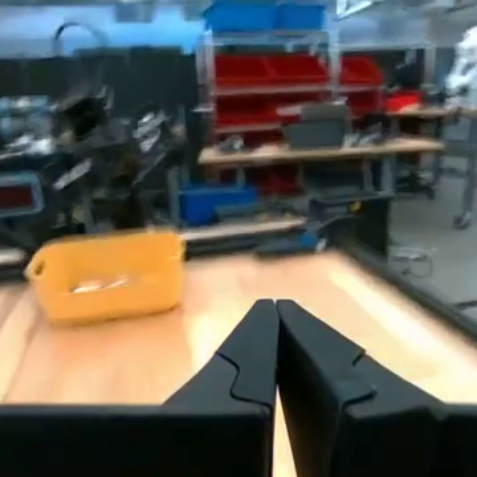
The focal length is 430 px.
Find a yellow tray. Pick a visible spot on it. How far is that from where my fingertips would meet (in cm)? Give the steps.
Where the fingertips would meet: pixel (276, 314), depth ≈ 10.9 cm
Yellow tray: pixel (105, 277), depth ≈ 67.9 cm
Ahead = object depth − fingertip depth = 67.9 − 10.9 = 57.0 cm
Right of the fingertips ≈ -21.7 cm
Down from the fingertips ≈ 3.9 cm
Distance = √(ahead² + right² + down²) = √(57.0² + (-21.7)² + 3.9²) = 61.1 cm
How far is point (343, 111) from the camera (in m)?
3.088
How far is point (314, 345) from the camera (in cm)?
7.7
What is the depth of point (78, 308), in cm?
54.9
